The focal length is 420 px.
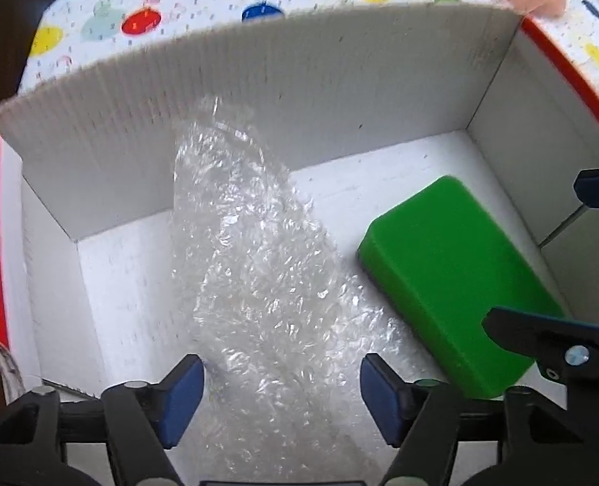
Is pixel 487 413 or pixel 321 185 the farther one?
pixel 321 185

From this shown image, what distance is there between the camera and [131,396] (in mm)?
90

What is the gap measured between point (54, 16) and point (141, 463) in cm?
43.1

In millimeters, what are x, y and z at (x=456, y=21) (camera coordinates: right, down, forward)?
(83, -117, 191)

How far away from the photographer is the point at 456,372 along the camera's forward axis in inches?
7.57

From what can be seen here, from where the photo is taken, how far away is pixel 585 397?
0.091 metres

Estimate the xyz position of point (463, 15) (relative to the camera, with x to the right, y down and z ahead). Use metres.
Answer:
(0.087, -0.120, 0.189)

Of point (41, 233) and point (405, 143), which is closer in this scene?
point (41, 233)

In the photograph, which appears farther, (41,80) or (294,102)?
(41,80)

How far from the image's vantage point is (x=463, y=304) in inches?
7.61

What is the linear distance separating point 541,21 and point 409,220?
381 millimetres

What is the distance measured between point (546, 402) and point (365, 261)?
0.141 metres

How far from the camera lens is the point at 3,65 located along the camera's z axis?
132.2 cm

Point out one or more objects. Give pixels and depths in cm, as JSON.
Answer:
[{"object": "box", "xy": [344, 72], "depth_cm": 20.0}, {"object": "bubble wrap", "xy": [256, 282], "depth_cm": 15.0}]

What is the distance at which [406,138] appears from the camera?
271 mm

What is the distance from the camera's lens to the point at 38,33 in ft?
1.028

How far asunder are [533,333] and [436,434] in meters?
0.068

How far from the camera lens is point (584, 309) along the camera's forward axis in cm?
21.8
